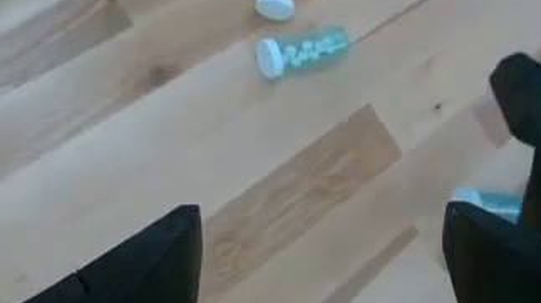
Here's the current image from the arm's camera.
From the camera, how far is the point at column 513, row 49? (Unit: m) 0.451
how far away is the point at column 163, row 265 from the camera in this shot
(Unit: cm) 8.0
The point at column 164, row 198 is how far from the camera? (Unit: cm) 34.5
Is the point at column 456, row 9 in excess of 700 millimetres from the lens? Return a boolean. False
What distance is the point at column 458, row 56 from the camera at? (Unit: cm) 43.2
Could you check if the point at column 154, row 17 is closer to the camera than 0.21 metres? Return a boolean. False
